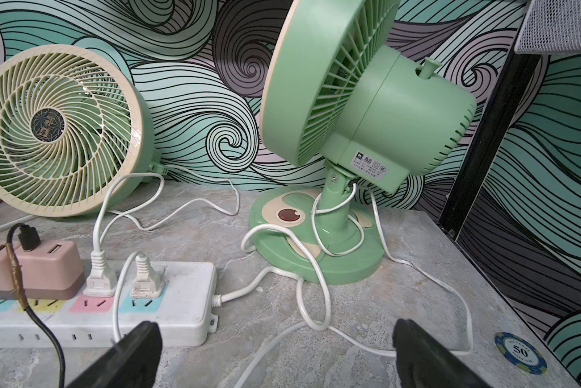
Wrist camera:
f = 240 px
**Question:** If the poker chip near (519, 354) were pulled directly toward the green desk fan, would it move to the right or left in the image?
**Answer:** Left

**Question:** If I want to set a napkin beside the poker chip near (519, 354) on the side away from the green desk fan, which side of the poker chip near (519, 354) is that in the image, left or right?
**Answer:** Right

